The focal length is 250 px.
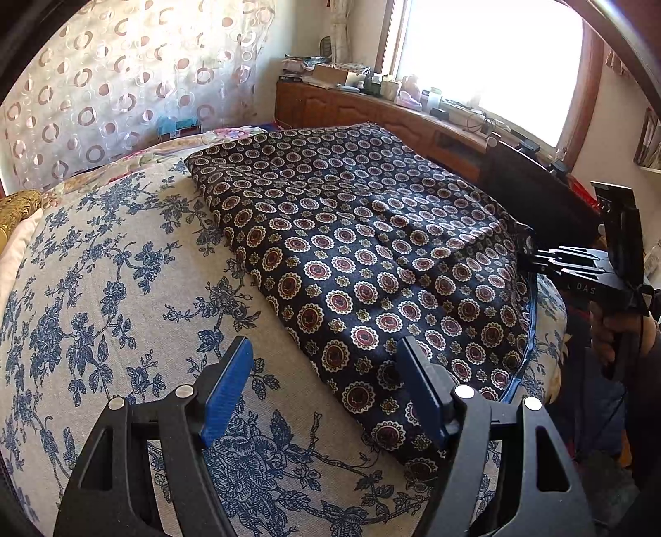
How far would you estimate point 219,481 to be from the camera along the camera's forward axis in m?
0.082

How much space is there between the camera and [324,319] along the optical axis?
5.12 inches

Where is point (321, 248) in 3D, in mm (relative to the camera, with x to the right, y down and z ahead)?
(-2, -19, 161)

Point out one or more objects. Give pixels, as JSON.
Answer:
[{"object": "blue floral bedspread", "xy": [103, 289]}]

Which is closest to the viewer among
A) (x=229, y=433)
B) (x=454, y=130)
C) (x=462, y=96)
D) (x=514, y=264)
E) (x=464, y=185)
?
(x=229, y=433)

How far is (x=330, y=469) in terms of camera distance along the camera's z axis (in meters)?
0.095

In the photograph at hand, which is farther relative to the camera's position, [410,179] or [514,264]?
[410,179]

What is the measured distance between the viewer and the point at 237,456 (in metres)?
0.093

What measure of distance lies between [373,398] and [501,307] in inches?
4.15

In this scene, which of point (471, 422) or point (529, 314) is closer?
point (471, 422)

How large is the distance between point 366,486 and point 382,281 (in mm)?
115

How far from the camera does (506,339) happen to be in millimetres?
129

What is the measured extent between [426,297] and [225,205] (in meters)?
0.160

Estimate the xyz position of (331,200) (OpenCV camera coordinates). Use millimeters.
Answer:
(6, -66, 209)

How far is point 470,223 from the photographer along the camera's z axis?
208 millimetres

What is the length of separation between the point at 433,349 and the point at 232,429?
112 millimetres

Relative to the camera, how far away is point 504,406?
63mm

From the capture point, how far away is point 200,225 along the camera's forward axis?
190 mm
